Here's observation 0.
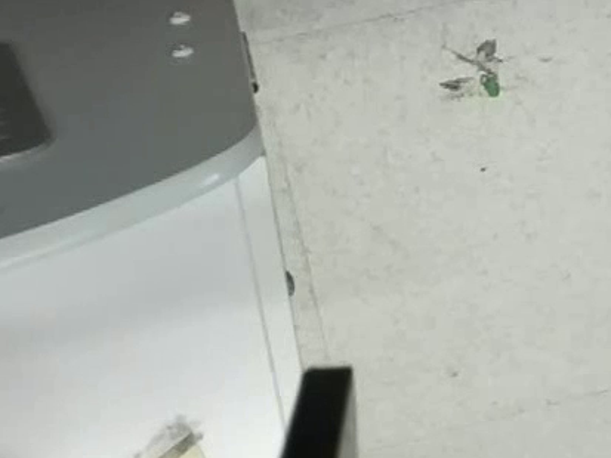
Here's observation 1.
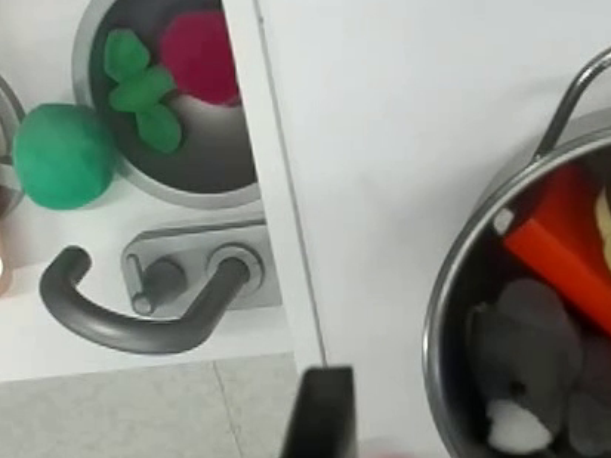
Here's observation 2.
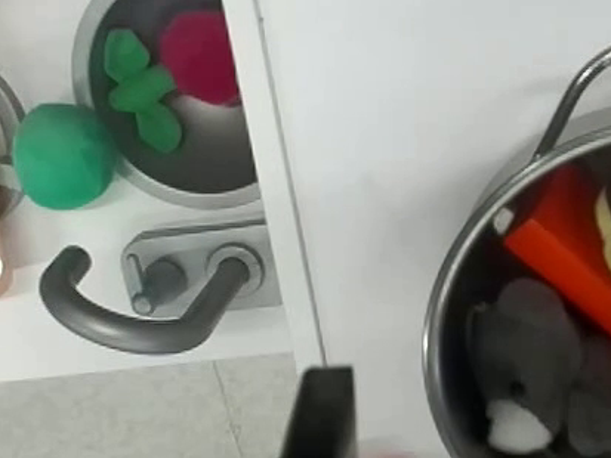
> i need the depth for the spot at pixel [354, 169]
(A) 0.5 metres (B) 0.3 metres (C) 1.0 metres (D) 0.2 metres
(B) 0.3 metres
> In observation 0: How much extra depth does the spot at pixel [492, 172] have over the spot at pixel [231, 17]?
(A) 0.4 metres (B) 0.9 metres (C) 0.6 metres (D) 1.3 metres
(B) 0.9 metres
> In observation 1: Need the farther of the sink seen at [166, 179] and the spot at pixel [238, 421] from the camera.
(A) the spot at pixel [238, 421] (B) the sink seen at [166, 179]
(A) the spot at pixel [238, 421]
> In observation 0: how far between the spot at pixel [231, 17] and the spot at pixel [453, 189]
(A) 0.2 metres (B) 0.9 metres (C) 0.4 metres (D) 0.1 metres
(B) 0.9 metres
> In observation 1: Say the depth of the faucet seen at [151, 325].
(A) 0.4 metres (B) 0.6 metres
(B) 0.6 metres
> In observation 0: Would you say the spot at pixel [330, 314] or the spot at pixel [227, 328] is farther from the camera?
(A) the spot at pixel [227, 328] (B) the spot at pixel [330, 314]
(B) the spot at pixel [330, 314]
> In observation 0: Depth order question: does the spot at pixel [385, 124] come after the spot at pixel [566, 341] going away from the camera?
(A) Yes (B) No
(B) No
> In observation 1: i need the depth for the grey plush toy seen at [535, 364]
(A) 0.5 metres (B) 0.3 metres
(B) 0.3 metres
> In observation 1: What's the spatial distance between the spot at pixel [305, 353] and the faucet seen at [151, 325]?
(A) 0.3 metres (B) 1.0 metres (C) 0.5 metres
(A) 0.3 metres
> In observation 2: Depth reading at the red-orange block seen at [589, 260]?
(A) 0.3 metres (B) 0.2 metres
(A) 0.3 metres
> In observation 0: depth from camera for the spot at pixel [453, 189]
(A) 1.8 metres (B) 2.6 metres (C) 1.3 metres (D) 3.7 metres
(C) 1.3 metres
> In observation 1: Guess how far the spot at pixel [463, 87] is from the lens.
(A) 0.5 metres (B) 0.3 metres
(B) 0.3 metres
